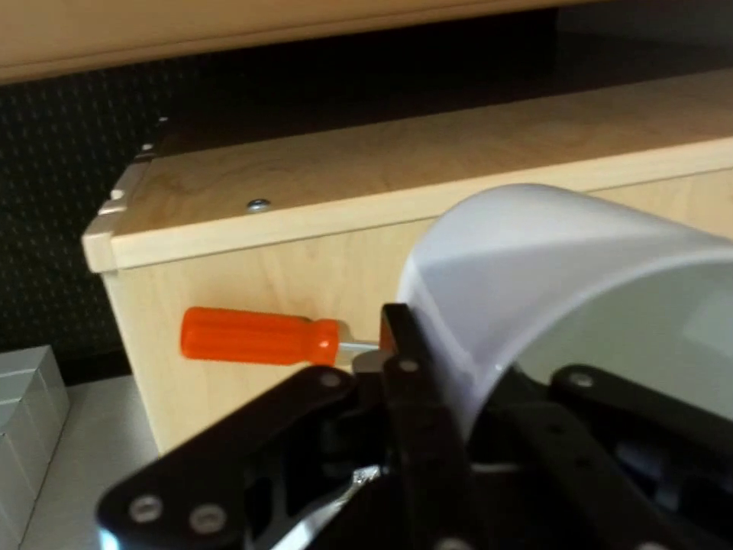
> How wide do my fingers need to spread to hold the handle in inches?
1.1 inches
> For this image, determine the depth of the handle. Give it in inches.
11.8 inches
